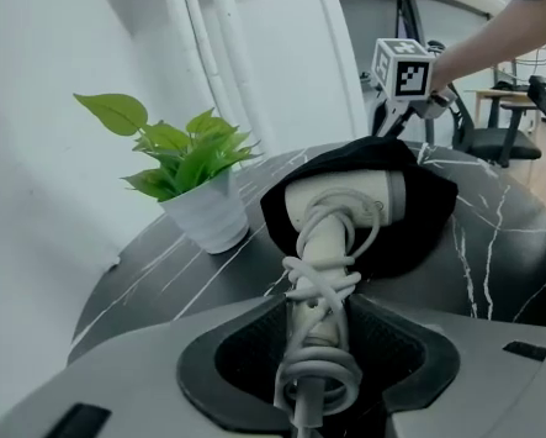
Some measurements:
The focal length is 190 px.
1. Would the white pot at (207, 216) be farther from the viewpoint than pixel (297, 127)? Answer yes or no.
no
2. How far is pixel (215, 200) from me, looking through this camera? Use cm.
It's about 21.7 centimeters away.
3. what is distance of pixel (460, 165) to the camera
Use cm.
The camera is 20.2 centimeters from pixel (460, 165).
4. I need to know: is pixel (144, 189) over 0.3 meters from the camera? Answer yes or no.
no
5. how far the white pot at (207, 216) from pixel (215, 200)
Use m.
Best guess: 0.021 meters.
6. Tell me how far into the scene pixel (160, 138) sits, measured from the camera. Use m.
About 0.183 meters.
